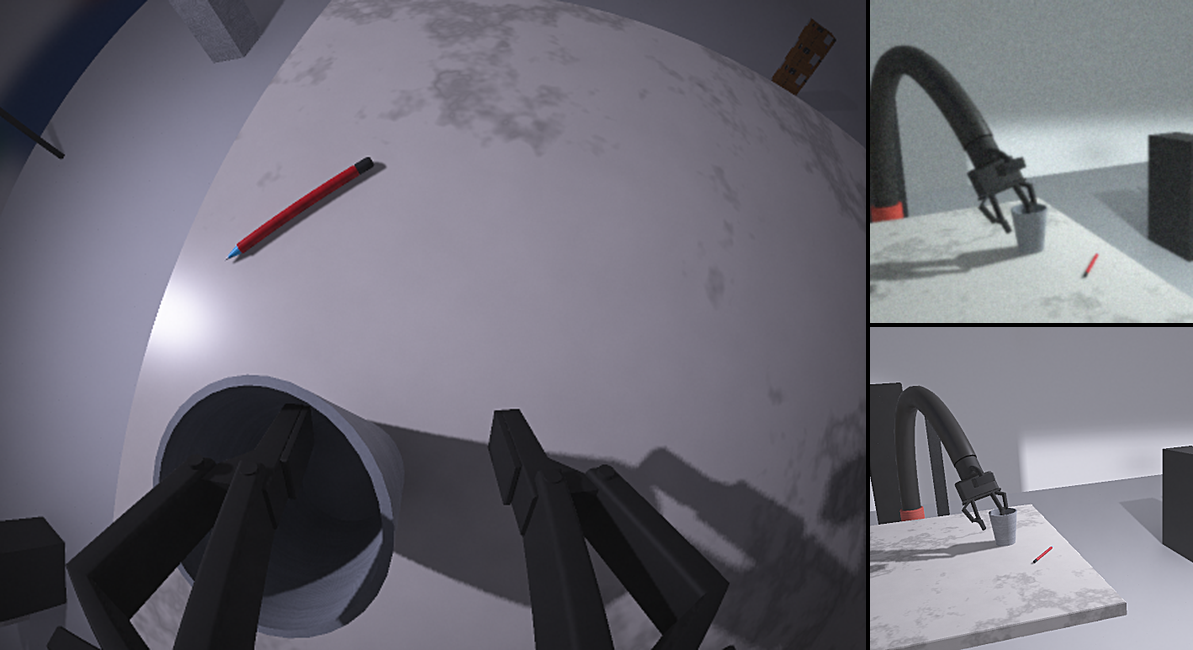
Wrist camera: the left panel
Operator: Give the depth of the cup near 322,509 relative to the camera. Use cm. Just the number.
Robot: 17.1
Operator: How far away does the pen near 301,206 sit from the point where this was shot? Use cm. Just the number.
Robot: 20.9
Operator: Figure out whether the spot at pixel 817,338 or the spot at pixel 138,229 is nearer the camera.
Robot: spot at pixel 817,338
Operator: Tell me the distance from the viewpoint to the spot at pixel 288,235. Use cm. Just the number.
Robot: 21.2
Operator: Range to the spot at pixel 279,91? Use cm. Just the number.
Robot: 24.7
Operator: the depth at the spot at pixel 626,244? Use cm. Just the number.
Robot: 19.4
Operator: Not the pixel distance, the real one: how far is the pen near 301,206 from the cup near 322,509? Use cm. Just the number.
Robot: 17.3
Operator: What depth does the camera see the spot at pixel 788,397 at? Use cm. Just the number.
Robot: 16.3
